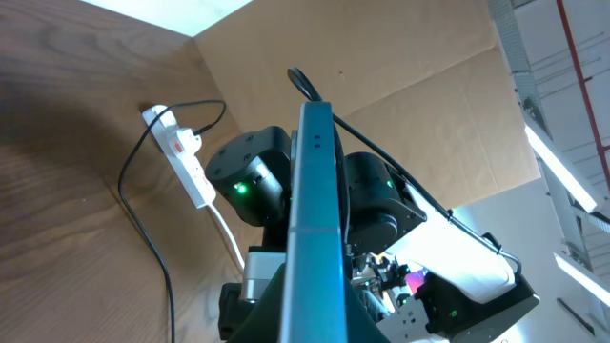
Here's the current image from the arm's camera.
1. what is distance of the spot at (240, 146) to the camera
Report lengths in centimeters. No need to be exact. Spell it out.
Twenty-six centimetres
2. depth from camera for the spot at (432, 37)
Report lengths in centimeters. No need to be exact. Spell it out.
Eighty-three centimetres
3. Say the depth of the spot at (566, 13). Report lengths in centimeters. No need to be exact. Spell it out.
Two hundred sixty-one centimetres
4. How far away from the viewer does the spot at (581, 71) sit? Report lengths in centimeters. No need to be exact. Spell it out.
Two hundred seventy-two centimetres
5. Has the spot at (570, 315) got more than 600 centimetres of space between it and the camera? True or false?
False
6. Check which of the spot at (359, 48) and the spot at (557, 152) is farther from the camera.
The spot at (557, 152)
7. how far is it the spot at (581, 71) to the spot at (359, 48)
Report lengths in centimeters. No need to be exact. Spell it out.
Two hundred ninety-nine centimetres
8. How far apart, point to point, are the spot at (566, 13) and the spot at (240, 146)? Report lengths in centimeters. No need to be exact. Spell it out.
Three hundred fifty-two centimetres
